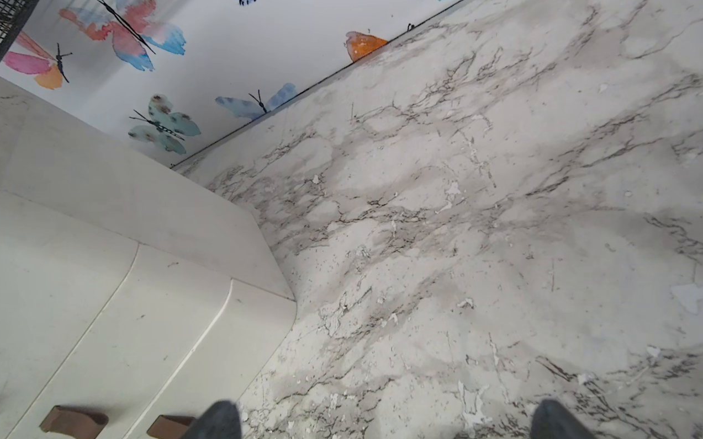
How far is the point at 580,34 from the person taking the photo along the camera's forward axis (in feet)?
0.958

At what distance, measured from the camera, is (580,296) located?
223mm

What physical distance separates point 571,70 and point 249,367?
37.3cm

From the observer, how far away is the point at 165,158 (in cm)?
74.6

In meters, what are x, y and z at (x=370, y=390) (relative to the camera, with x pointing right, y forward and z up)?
(0.016, 0.289, -0.123)

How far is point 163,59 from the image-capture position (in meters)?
0.556

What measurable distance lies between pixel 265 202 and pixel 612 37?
39.1 centimetres

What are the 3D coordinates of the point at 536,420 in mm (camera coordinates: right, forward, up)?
(47, 92, -48)

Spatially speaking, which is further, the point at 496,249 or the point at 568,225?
the point at 496,249

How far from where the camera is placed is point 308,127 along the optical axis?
0.491 meters

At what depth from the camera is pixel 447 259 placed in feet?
0.951

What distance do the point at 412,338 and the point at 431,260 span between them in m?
0.059

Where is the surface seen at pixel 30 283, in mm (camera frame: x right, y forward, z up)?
(-197, 242, -36)

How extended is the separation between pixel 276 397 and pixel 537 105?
1.072ft

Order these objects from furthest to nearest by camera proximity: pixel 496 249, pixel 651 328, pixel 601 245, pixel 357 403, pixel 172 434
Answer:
pixel 172 434 > pixel 357 403 > pixel 496 249 > pixel 601 245 > pixel 651 328

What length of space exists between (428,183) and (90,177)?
264 millimetres

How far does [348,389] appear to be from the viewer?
0.301 metres

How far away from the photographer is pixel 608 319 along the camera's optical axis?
0.210 metres

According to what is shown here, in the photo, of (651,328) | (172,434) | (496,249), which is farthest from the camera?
(172,434)

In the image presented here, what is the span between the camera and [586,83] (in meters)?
0.273

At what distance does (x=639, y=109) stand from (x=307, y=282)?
30.4cm

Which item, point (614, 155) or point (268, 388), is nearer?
point (614, 155)

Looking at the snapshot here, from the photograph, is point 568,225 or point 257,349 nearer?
point 568,225
